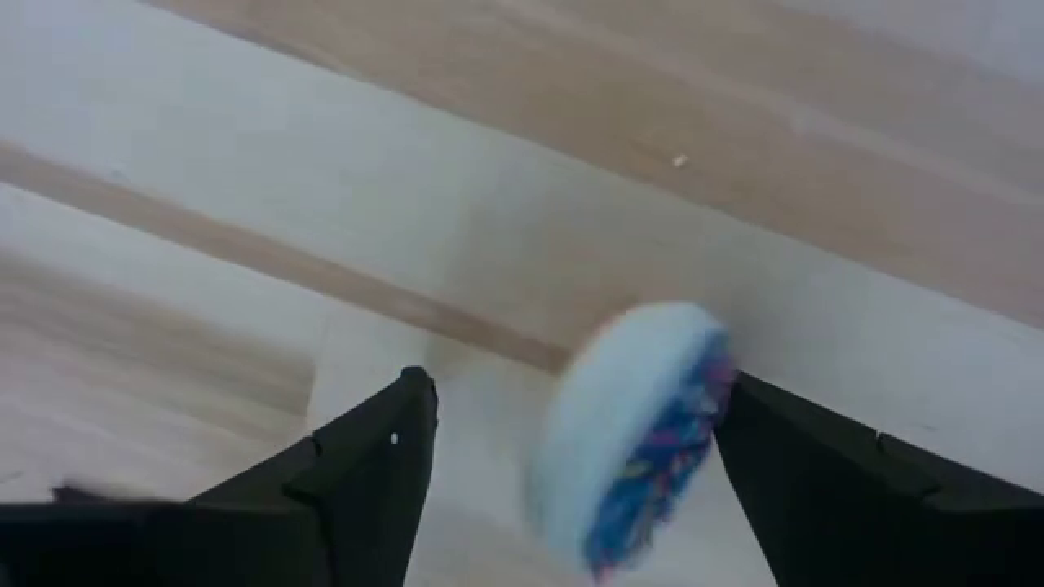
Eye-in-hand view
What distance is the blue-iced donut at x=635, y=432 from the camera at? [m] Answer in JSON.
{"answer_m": 0.095}
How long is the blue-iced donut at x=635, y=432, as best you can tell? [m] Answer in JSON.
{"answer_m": 0.054}
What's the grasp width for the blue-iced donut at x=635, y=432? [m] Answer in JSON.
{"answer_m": 0.031}
